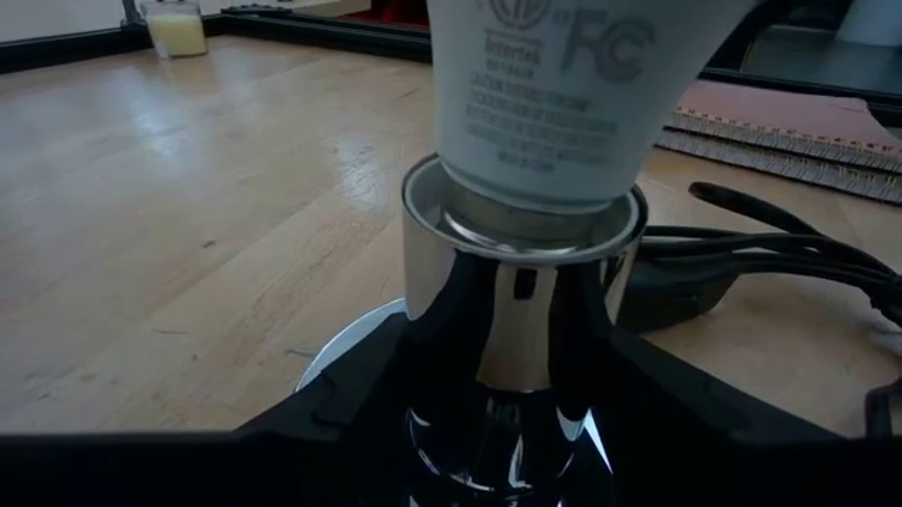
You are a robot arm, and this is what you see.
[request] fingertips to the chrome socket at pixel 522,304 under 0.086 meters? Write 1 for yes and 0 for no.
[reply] 1
